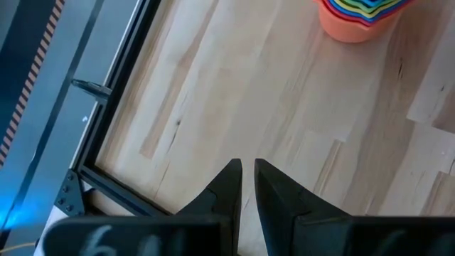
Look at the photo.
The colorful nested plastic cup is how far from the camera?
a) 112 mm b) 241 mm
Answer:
b
